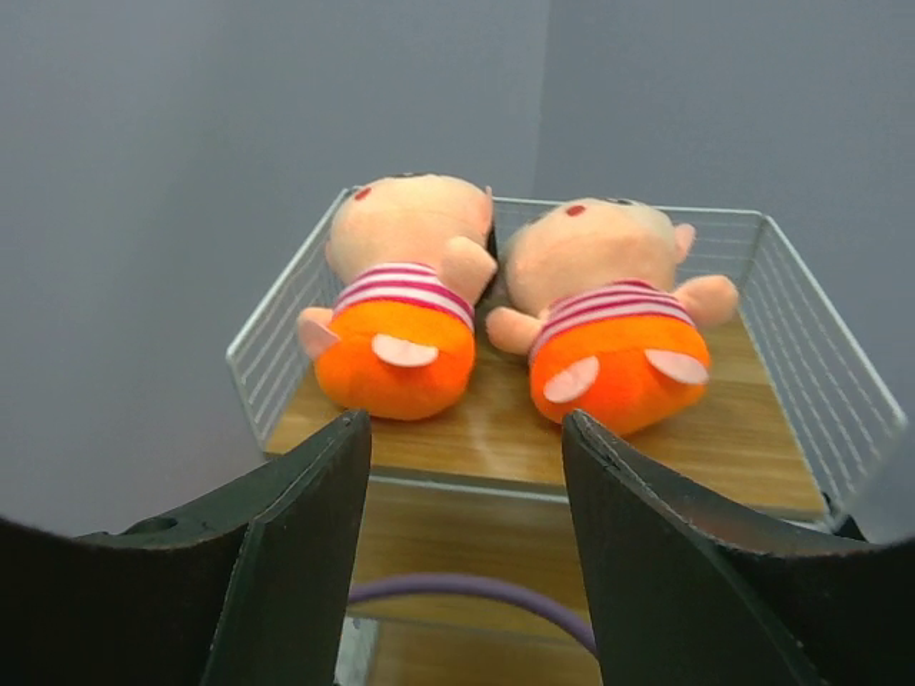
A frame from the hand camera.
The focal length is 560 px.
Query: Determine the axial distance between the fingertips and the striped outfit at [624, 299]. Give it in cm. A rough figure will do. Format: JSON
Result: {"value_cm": 13}
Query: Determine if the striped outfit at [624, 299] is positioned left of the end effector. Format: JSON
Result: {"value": false}
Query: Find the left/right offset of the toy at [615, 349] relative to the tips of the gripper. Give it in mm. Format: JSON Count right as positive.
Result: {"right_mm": 72}
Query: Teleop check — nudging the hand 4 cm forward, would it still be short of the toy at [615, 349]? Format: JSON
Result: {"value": true}
